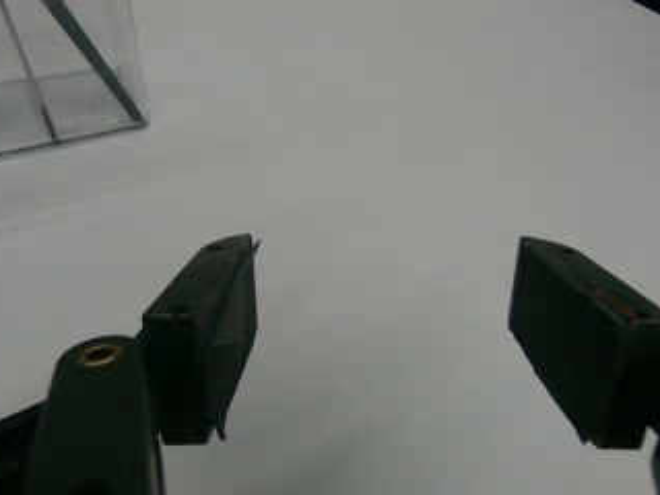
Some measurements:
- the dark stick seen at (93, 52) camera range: 7.2 in
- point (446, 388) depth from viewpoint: 6.1 in
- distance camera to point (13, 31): 6.4 in
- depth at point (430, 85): 11.6 in
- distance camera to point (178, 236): 7.1 in
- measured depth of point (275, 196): 8.1 in
